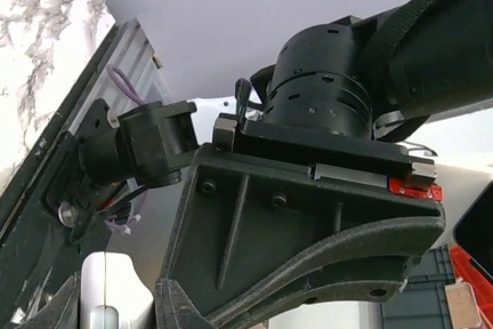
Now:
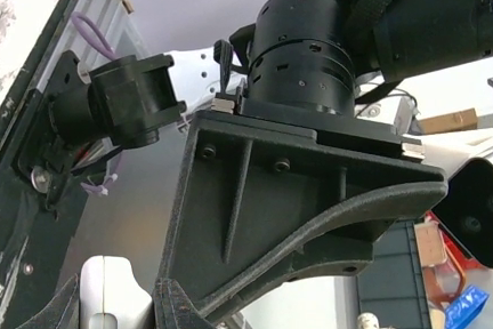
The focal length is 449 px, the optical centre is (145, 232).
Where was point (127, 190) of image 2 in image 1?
[150, 232]
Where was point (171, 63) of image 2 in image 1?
[194, 109]
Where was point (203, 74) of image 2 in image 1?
hidden
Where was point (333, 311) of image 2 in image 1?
out of view
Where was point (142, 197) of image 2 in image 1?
[163, 239]
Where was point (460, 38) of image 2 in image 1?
moved
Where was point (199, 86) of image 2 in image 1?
hidden
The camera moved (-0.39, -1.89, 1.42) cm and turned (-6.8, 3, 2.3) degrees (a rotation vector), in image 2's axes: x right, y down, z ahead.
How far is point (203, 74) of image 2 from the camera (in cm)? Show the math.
Same point in image 1: hidden, so can't triangulate
Depth by eye ≈ 45.3 cm
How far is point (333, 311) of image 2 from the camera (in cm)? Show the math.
Same point in image 1: out of view, so can't triangulate
Depth by eye ≈ 203.3 cm
